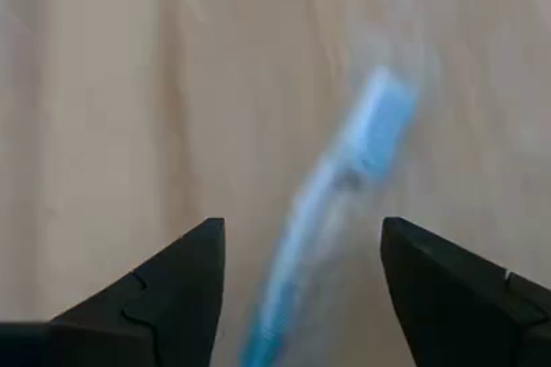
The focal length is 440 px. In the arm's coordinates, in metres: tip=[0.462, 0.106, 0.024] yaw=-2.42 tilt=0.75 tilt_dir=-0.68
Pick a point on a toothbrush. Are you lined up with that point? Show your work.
Toothbrush: at (356, 164)
Where the gripper would land, going straight down: (307, 246)
Offset right in the picture ~ 0.016 m
Offset up in the picture ~ 0.024 m
Picture right, in the arm's axes = (cos(yaw), sin(yaw)) = (cos(-2.42), sin(-2.42)) = (-0.751, -0.661)
Picture up, in the arm's axes = (-sin(yaw), cos(yaw)) = (0.661, -0.751)
Move = offset right * picture right + offset up * picture up = 0.016 * (-0.751, -0.661) + 0.024 * (0.661, -0.751) = (0.004, -0.029) m
New position = tip + move = (0.462, 0.106) + (0.004, -0.029) = (0.466, 0.077) m
Length of the move = sqrt(0.004**2 + (-0.029)**2) = 0.029 m
Lined up (within 0.02 m)? 0.029 >= 0.02, so no
